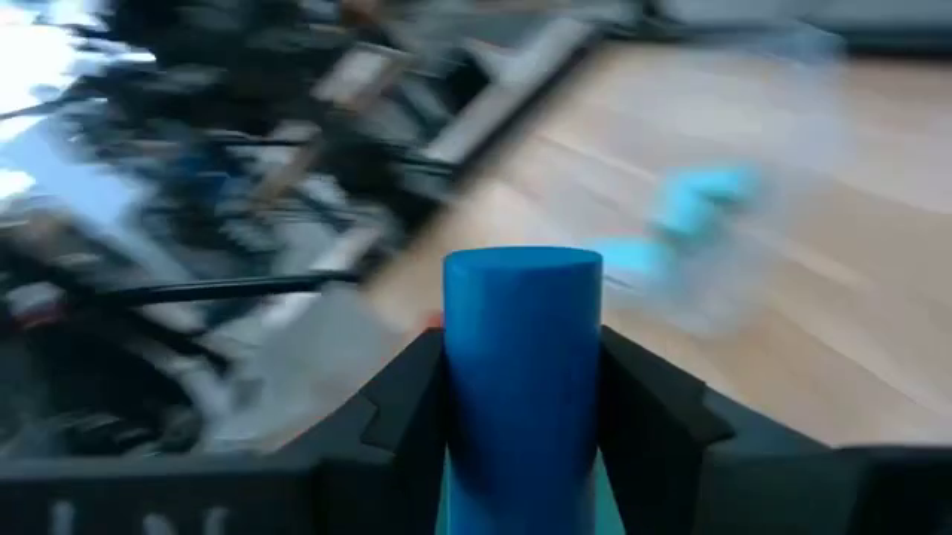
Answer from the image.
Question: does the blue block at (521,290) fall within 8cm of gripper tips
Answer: yep

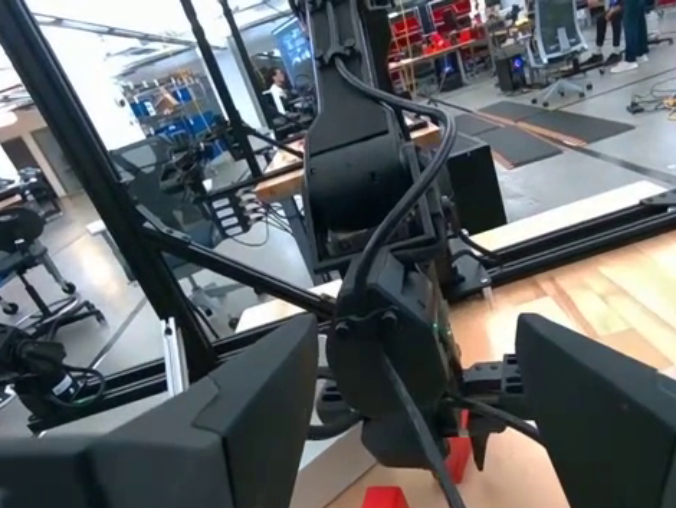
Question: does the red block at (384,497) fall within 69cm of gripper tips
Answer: yep

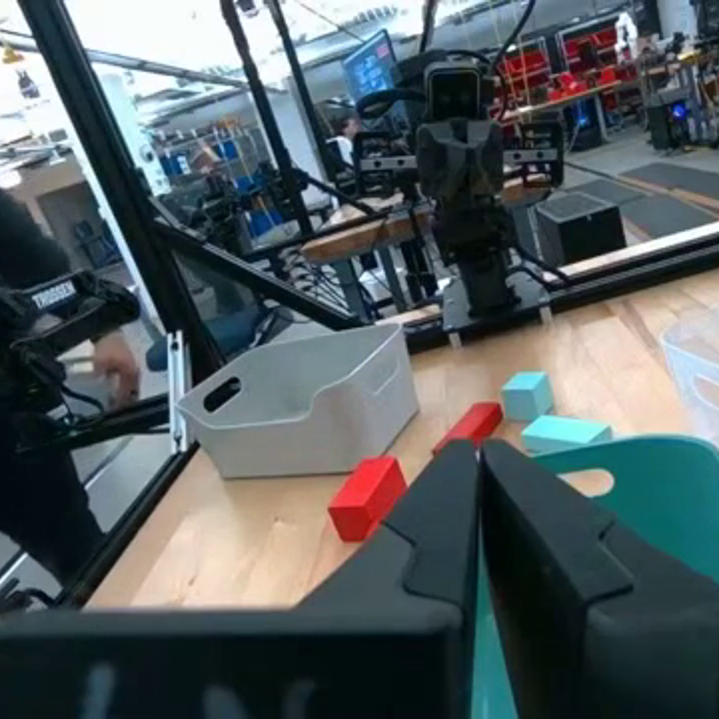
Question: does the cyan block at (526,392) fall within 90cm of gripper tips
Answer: yep

